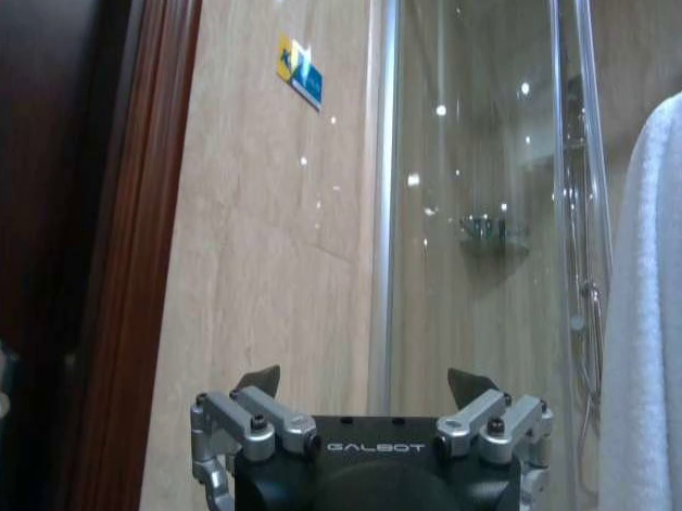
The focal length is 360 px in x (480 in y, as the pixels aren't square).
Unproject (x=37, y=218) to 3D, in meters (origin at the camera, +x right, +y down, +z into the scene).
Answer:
(-0.361, -0.033, 0.428)

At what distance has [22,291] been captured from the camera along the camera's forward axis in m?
0.413

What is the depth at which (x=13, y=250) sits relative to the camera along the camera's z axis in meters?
0.411

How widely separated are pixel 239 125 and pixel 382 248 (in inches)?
16.22

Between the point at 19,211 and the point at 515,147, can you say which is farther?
the point at 515,147

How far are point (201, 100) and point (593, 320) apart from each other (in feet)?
2.269

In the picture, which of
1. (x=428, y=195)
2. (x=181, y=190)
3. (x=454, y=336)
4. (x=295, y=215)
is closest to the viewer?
(x=181, y=190)

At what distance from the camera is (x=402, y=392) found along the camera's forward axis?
778 millimetres

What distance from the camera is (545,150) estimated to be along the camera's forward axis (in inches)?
27.67

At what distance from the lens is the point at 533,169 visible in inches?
27.99

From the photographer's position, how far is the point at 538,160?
27.92 inches

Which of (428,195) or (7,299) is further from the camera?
(428,195)

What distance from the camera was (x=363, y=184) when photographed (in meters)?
0.834

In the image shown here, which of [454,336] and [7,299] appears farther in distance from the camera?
[454,336]

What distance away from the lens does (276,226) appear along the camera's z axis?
0.605 metres

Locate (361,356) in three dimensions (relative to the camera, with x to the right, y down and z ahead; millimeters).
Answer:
(48, 166, 777)

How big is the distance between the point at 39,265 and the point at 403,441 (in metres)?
0.488

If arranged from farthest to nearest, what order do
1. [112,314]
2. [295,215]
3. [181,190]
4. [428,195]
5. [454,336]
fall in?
1. [428,195]
2. [454,336]
3. [295,215]
4. [181,190]
5. [112,314]

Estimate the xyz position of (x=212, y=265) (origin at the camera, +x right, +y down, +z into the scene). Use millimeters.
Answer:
(-180, 10, 504)

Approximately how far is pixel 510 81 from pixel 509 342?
438 mm

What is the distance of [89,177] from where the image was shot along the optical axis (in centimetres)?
43.5

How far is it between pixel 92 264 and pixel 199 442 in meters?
0.340

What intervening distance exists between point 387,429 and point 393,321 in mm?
696
